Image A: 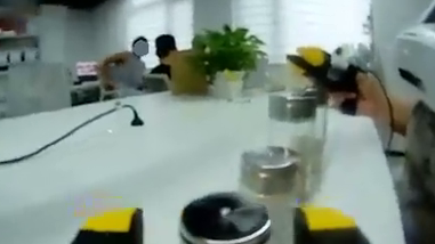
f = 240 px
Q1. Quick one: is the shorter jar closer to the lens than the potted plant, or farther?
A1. closer

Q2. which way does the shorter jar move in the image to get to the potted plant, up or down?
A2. up

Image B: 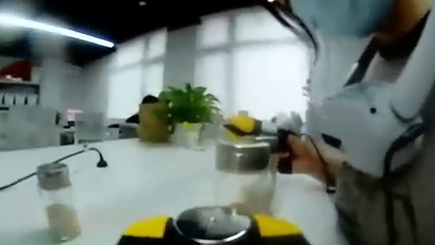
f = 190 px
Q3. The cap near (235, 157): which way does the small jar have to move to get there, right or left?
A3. right

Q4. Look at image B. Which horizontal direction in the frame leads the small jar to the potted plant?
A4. right

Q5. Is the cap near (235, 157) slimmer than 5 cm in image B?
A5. yes

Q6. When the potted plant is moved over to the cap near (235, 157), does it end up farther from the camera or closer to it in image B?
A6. closer

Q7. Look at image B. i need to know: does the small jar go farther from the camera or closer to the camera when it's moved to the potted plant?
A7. farther

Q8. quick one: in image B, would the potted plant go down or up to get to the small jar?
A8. down

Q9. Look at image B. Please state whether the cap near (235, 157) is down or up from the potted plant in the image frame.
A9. down

